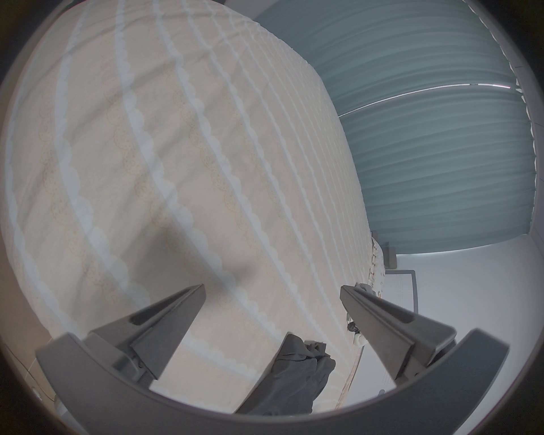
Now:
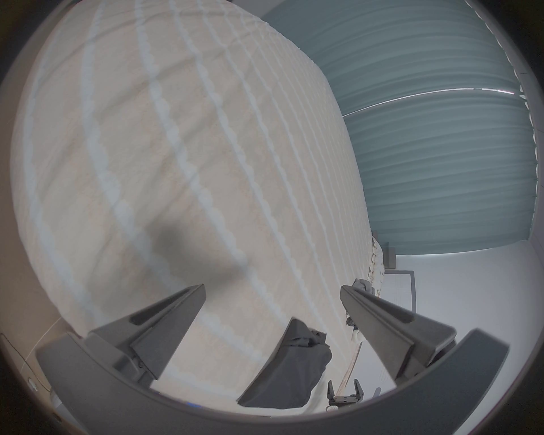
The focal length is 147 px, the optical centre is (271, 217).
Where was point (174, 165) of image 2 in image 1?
[149, 184]
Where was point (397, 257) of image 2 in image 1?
[397, 256]
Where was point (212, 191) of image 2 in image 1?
[192, 209]
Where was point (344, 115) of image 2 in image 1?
[340, 116]
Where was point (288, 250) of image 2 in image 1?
[281, 265]
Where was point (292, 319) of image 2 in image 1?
[288, 334]
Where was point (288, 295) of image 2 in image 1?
[283, 311]
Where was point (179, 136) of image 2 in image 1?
[154, 150]
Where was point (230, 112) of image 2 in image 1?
[213, 118]
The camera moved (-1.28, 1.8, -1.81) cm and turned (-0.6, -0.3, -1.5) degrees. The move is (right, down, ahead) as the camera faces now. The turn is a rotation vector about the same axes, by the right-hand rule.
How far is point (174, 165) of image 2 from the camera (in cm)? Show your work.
In image 1: (149, 184)
Lens distortion: too large to triangulate
Depth by eye ≈ 12.7 cm
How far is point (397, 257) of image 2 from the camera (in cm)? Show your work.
In image 1: (397, 256)
Lens distortion: too large to triangulate
Depth by eye ≈ 144.1 cm
